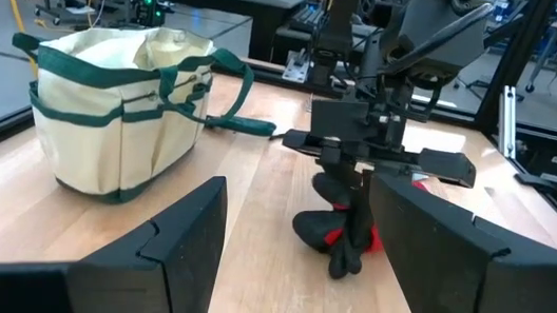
The horizontal offset in the image from the tool tip to the bag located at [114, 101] is 13.9 cm to the left.
The approach depth from the fingertips to the bag is about 18.3 cm.
